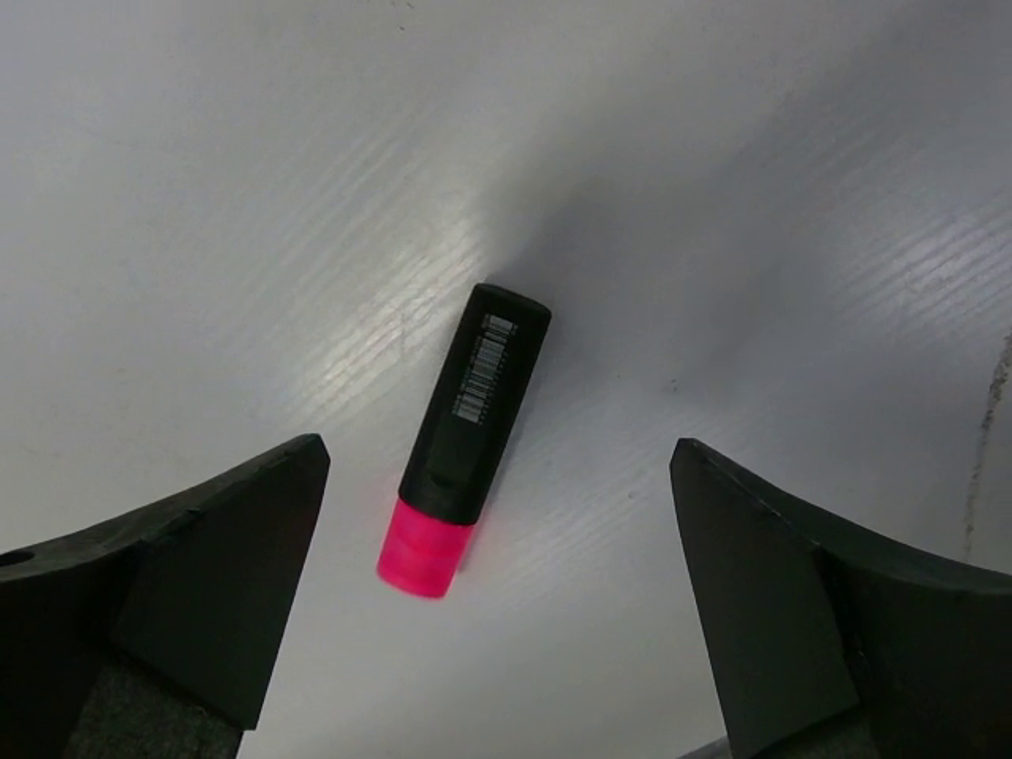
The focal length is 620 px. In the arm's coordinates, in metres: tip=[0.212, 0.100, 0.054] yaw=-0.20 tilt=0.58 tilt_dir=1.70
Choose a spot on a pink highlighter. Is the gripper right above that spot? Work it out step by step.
Pink highlighter: pixel (490, 362)
Where the gripper would land: (527, 400)
Error right in the picture: about -0.010 m
Error up in the picture: about 0.012 m
Picture right, in the arm's axes = (cos(yaw), sin(yaw)) = (cos(-0.20), sin(-0.20)) = (0.980, -0.199)
Picture up, in the arm's axes = (-sin(yaw), cos(yaw)) = (0.199, 0.980)
Move = error right * picture right + error up * picture up = -0.010 * (0.980, -0.199) + 0.012 * (0.199, 0.980) = (-0.007, 0.014) m
Goal = tip + move = (0.212, 0.100) + (-0.007, 0.014) = (0.205, 0.114) m
Distance to move = sqrt((-0.007)^2 + 0.014^2) = 0.016 m
Lined up (within 0.02 m)? 0.016 < 0.02, so yes
